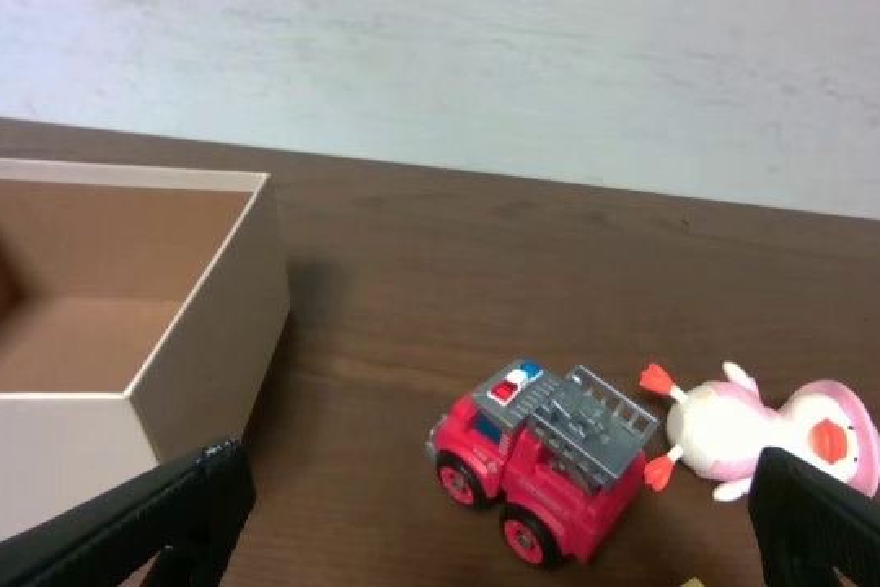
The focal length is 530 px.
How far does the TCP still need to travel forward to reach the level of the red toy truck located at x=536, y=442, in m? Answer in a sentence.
The forward distance from the fingertips along the gripper's pointing direction to the red toy truck located at x=536, y=442 is 0.105 m.
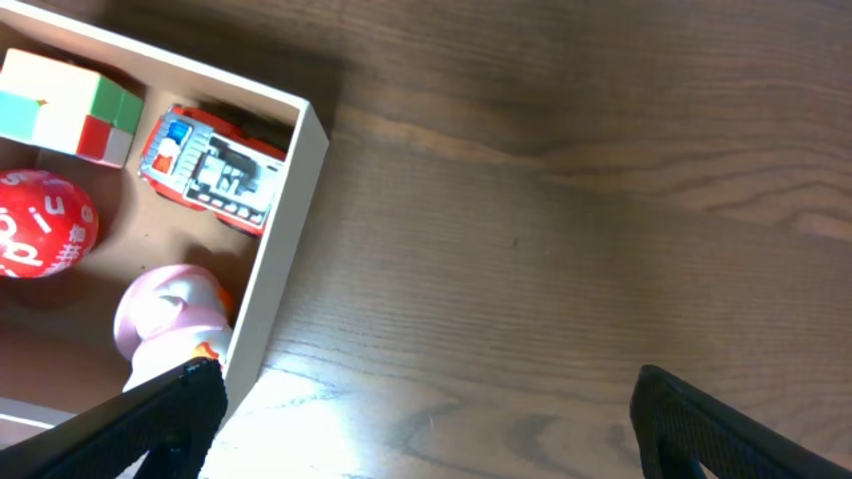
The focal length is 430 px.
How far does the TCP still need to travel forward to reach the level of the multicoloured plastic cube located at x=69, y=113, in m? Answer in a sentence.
The forward distance from the fingertips along the gripper's pointing direction to the multicoloured plastic cube located at x=69, y=113 is 0.178 m.
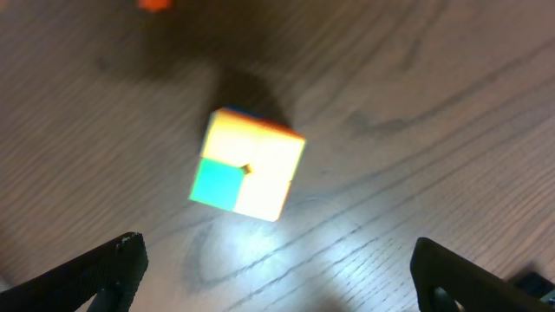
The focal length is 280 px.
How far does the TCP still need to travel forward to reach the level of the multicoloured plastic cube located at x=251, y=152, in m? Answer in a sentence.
The forward distance from the fingertips along the gripper's pointing direction to the multicoloured plastic cube located at x=251, y=152 is 0.064 m.
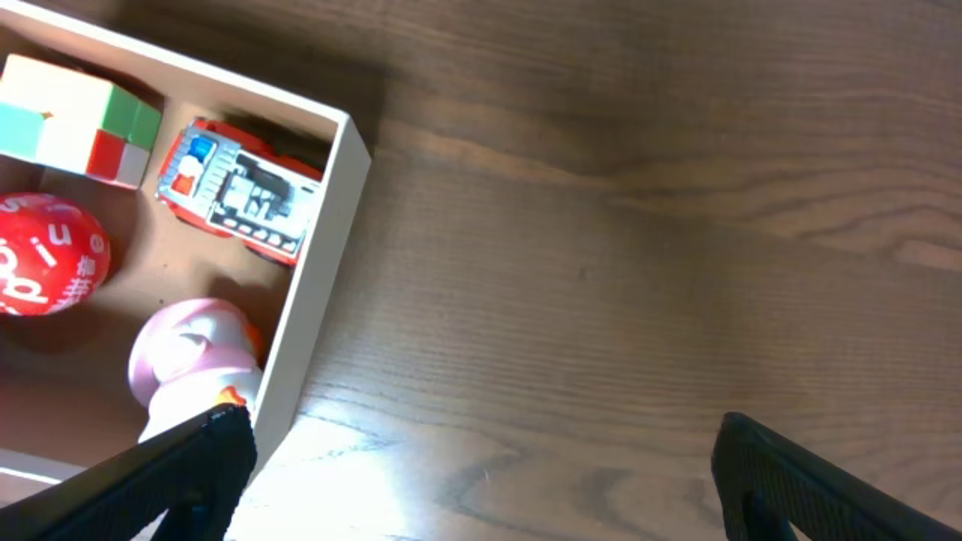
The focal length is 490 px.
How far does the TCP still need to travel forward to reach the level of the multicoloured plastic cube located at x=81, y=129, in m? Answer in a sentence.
The forward distance from the fingertips along the gripper's pointing direction to the multicoloured plastic cube located at x=81, y=129 is 0.178 m.
